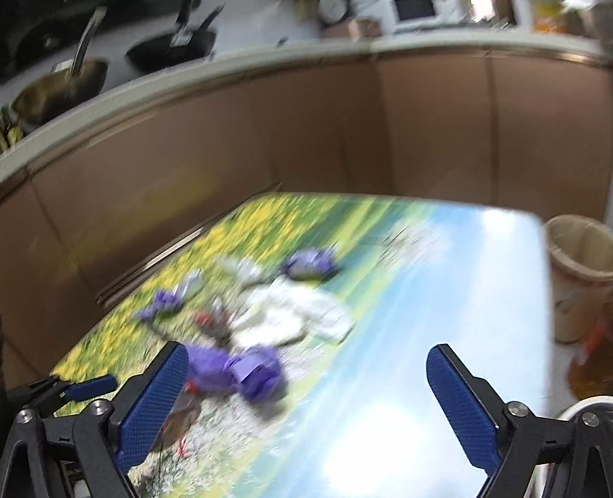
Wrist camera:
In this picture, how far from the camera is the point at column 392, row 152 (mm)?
I'd say 1188 mm.
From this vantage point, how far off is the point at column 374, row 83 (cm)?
It's roughly 101.6 cm from the lens.
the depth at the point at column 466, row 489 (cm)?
Its depth is about 13.2 cm.
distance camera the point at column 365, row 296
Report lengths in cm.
About 32.8 cm.
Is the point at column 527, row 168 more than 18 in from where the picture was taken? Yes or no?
Yes
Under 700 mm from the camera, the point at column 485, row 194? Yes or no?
No
